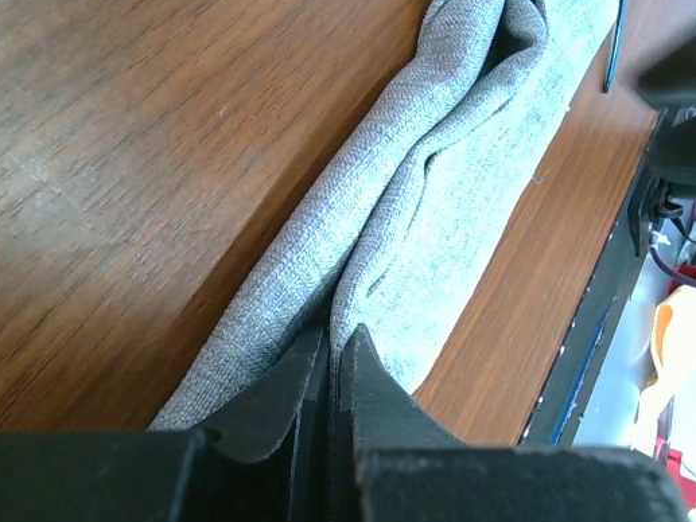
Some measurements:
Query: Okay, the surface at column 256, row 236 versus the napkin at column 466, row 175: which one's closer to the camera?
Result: The nearer one is the surface at column 256, row 236.
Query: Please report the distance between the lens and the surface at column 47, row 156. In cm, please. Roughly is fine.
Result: About 9cm from the camera.
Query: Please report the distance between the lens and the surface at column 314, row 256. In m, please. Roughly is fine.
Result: 0.13m from the camera.
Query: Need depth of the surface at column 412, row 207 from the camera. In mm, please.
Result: 149mm or so.
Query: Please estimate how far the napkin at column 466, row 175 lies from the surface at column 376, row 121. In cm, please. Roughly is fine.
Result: The distance is about 4cm.
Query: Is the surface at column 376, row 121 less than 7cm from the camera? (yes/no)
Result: No.
